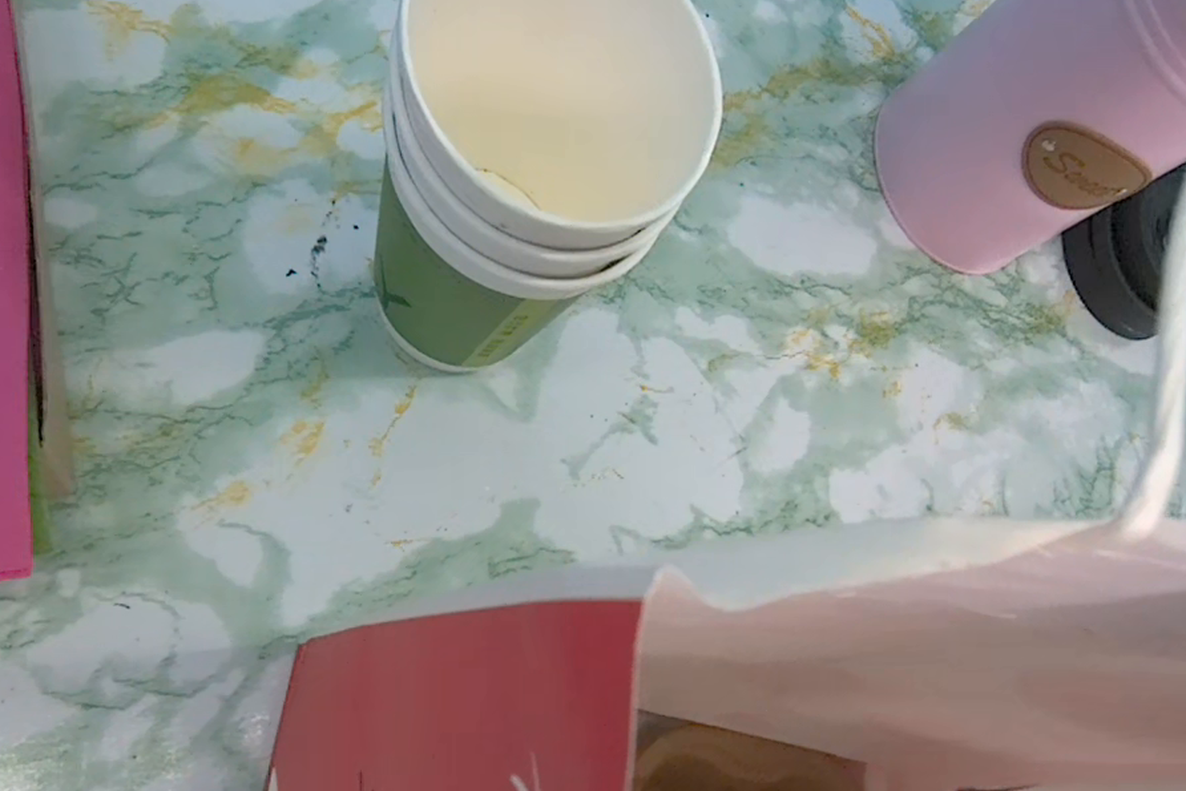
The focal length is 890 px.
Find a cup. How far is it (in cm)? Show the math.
Position in the image: (1068, 99)
Endpoints: (993, 3), (1153, 176)
Size in the image = √((1153 - 993)² + (176 - 3)²) = 236 px
Actual size ≈ 10.0 cm
Depth = focal length × actual size / size in the image = 890 × 10.0 / 236 = 37.7 cm
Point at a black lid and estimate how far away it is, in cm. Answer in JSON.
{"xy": [1112, 249], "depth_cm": 48.0}
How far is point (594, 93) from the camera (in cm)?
26.6
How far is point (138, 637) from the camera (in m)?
0.30
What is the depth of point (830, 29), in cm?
47.1
